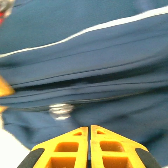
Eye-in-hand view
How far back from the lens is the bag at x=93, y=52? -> 15.1 cm.
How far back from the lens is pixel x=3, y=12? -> 43.9 cm.
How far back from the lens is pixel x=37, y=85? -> 16.4 cm.
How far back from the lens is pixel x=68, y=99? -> 16.2 cm.
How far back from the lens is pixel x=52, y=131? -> 18.6 cm.
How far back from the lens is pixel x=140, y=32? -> 13.5 cm.
